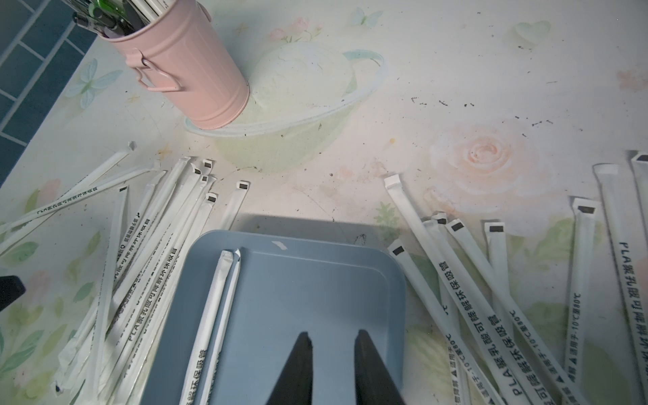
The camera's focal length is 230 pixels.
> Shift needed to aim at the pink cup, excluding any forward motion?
Left: 149mm, up: 116mm
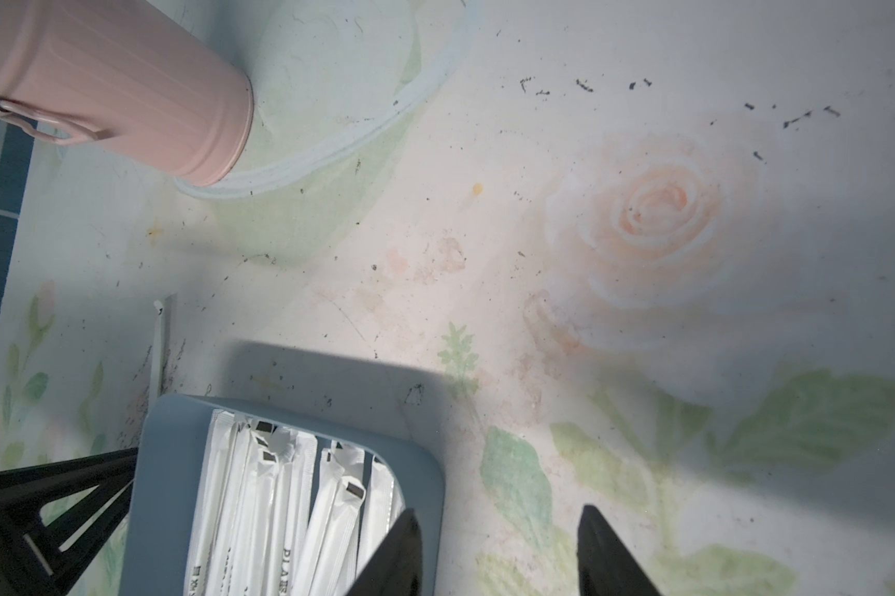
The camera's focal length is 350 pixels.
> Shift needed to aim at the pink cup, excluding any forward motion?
Left: 218mm, up: 118mm
